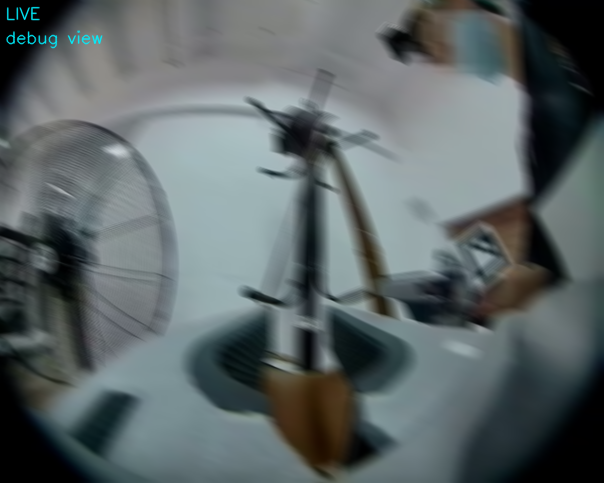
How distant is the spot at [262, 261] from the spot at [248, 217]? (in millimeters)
228
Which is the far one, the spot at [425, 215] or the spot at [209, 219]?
spot at [425, 215]
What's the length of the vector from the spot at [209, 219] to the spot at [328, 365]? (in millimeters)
923
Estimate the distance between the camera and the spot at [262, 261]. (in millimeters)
640
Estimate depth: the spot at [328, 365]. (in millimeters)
563
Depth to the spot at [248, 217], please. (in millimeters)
668
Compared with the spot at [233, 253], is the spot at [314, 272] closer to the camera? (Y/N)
Y
